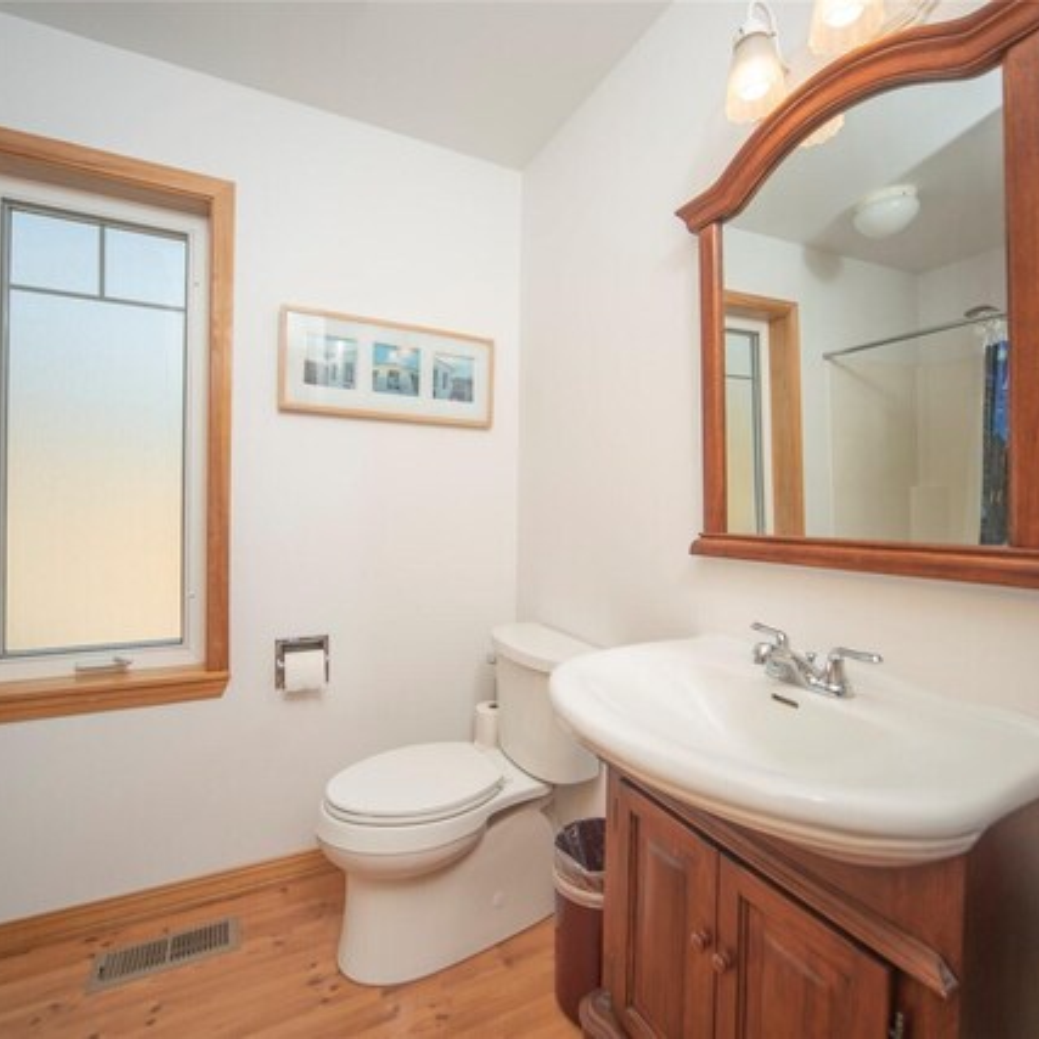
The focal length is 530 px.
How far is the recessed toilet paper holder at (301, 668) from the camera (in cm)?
167.2
